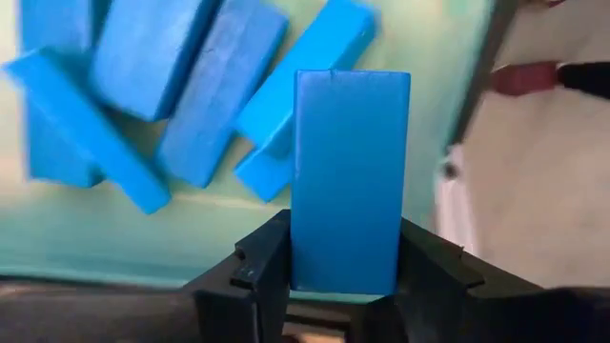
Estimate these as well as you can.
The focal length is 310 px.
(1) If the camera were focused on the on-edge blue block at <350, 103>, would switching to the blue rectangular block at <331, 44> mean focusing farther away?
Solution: yes
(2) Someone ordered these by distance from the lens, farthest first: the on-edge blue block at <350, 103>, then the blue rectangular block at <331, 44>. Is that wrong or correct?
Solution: wrong
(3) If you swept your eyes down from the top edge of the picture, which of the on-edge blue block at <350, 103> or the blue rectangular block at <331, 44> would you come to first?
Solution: the blue rectangular block
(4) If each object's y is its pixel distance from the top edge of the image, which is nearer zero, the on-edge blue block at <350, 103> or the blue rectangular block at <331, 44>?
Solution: the blue rectangular block
